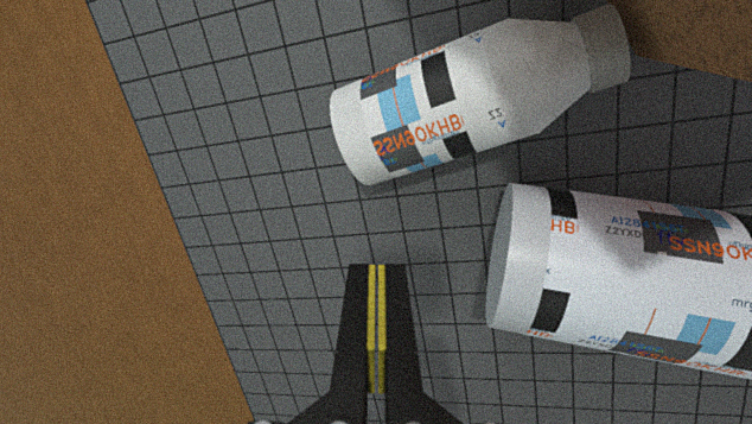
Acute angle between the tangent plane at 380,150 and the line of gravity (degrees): 77
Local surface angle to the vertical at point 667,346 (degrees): 72
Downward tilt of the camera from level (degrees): 63
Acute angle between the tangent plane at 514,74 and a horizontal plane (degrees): 13
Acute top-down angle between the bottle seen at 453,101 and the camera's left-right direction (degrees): 22
